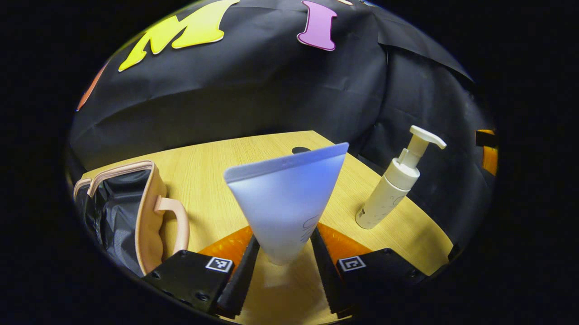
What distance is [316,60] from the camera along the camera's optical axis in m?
0.350

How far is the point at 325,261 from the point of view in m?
0.073

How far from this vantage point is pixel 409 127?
478 millimetres

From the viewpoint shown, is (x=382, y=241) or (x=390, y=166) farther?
(x=382, y=241)

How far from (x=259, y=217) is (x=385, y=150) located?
69.4cm

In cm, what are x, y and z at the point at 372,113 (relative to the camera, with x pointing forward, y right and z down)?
(52.1, 36.6, -25.8)

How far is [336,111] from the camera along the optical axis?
1.687 feet

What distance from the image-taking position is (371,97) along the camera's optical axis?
0.459 m

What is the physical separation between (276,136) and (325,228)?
376 mm

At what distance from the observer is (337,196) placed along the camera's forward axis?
25.3cm

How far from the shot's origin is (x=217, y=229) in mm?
170

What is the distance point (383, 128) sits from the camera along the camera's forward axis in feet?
1.739

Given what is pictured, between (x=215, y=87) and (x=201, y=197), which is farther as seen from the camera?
(x=215, y=87)

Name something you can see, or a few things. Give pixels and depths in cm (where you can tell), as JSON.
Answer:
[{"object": "wooden table", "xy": [203, 180], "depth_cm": 24.7}, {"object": "pink suitcase", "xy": [149, 212]}, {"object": "cream pump bottle", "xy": [393, 185], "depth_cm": 13.8}, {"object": "pale blue squeeze tube", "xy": [289, 198], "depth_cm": 6.1}]

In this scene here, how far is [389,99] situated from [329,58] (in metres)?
0.304

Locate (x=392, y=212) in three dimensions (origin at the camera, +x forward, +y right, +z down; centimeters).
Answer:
(22.3, 21.0, 11.0)

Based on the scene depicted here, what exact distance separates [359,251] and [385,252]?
0.066 feet

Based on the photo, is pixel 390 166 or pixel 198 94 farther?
pixel 198 94
